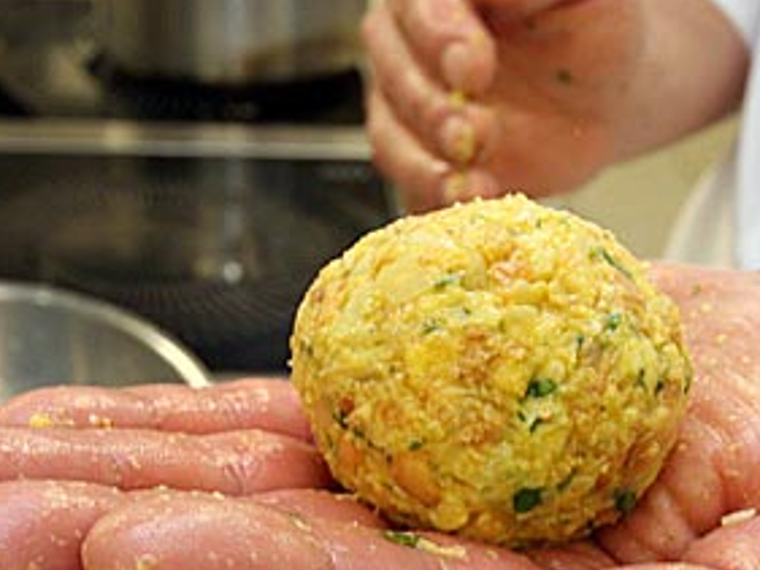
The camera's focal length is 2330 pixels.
[request] How far off is the cheese dumpling ball from whoever took this picture?
(A) 39.1 cm
(B) 82.8 cm
[reply] A
[request] Looking at this photo, what's the depth of the point at (439, 190)?
(A) 107.7 cm
(B) 75.9 cm
(C) 53.5 cm
(D) 37.7 cm
[reply] C
[request] I'd like the distance from the camera to the point at (444, 98).
(A) 15.8 cm
(B) 28.9 cm
(C) 97.4 cm
(D) 53.1 cm
[reply] D
[request] Which lies at the greater depth: the point at (12, 563) or the point at (669, 122)?
(A) the point at (669, 122)
(B) the point at (12, 563)
[reply] A
[request] Estimate the distance that separates the cheese dumpling ball near (493, 371) and the point at (669, 122).
(A) 20.5 cm
(B) 43.2 cm
[reply] A
